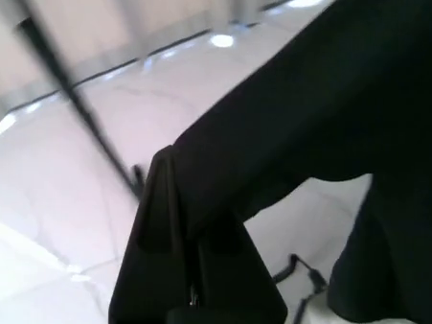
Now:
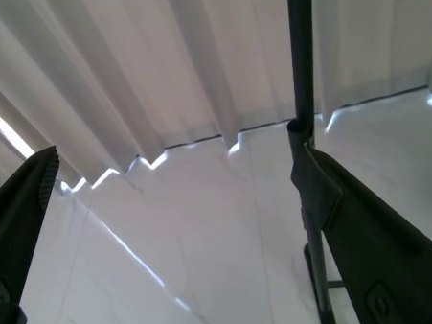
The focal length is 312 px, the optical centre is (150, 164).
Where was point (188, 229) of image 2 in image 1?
[36, 181]
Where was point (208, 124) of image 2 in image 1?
[42, 79]
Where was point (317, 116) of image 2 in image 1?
[138, 63]
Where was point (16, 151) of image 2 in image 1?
out of view
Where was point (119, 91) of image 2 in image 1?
out of view
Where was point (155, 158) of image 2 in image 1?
out of view
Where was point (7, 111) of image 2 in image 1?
out of view
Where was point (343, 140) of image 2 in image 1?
[158, 80]
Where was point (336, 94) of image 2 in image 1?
[148, 41]
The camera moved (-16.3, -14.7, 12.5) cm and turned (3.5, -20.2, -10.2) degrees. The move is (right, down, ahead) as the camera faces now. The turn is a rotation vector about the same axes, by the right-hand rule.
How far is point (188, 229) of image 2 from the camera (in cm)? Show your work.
Same point in image 1: (36, 181)
Lens distortion: small
Without the rotation = (36, 181) rotated by (-3.5, 20.2, 10.2) degrees = (147, 189)
Shift in x = 147 − 188 = -41 px
Pixels from centre = 147 − 150 = -3 px
Depth = (focal length × move right − pixels from centre × move ahead) / shift = (312 × (-16.3) − (-3) × 12.5) / (-41) = (-5085.6 − (-37.5)) / (-41) = -5048.1 / (-41) = 123.1 cm
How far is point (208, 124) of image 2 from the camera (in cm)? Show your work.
Same point in image 1: (42, 79)
Lens distortion: small
Without the rotation = (42, 79) rotated by (-3.5, 20.2, 10.2) degrees = (170, 96)
Shift in x = 170 − 208 = -38 px
Pixels from centre = 170 − 150 = 20 px
Depth = (focal length × move right − pixels from centre × move ahead) / shift = (312 × (-16.3) − 20 × 12.5) / (-38) = (-5085.6 − 250) / (-38) = -5335.6 / (-38) = 140.4 cm
